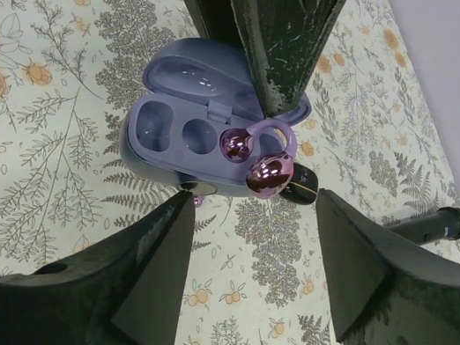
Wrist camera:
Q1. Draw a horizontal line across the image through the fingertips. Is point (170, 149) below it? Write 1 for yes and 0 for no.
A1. 0

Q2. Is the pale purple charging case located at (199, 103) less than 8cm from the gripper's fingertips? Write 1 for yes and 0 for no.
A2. 1

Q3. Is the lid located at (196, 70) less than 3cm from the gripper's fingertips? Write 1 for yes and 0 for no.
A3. 0

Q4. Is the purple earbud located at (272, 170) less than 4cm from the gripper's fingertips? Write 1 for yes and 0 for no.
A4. 1

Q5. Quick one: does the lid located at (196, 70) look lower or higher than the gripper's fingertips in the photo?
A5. higher

